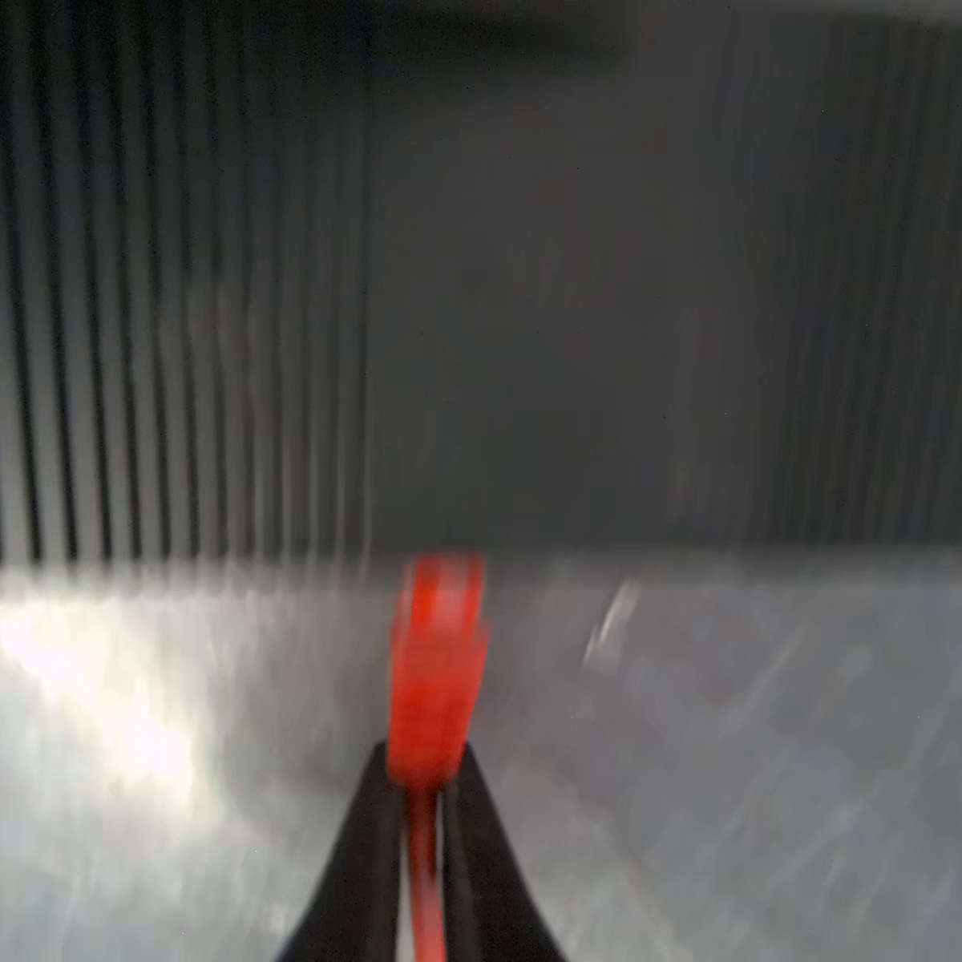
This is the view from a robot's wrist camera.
To align with the gripper, the switch at (640, 291) must be shifted in the image frame to the left.
Sliding the red plug at (437, 658) over to the switch at (640, 291) would move it in the image in this vertical direction: up.
direction to move the red plug at (437, 658) to reach the switch at (640, 291), left or right: right
